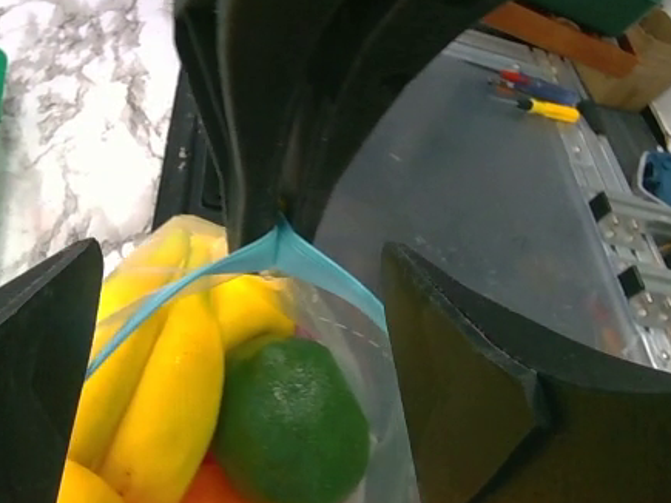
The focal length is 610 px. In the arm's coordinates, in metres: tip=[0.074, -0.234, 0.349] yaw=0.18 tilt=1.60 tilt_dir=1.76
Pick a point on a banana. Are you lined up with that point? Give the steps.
Banana: pixel (156, 374)
Going straight down, the gripper lands at: (239, 255)
Offset right in the picture ≈ -0.008 m
Offset up in the picture ≈ 0.008 m, after correcting for the viewing angle (in raw pixels, the point is below the landing spot)
Picture right, in the arm's axes = (cos(yaw), sin(yaw)) = (cos(0.18), sin(0.18)) = (0.984, 0.179)
Picture up, in the arm's axes = (-sin(yaw), cos(yaw)) = (-0.179, 0.984)
Move = offset right × picture right + offset up × picture up = -0.008 × (0.984, 0.179) + 0.008 × (-0.179, 0.984) = (-0.009, 0.006) m
New position = tip + move = (0.074, -0.234) + (-0.009, 0.006) = (0.065, -0.228) m
Length of the move = √((-0.009)² + 0.006²) = 0.011 m
Lined up (within 0.02 m)? 0.011 < 0.02, so yes
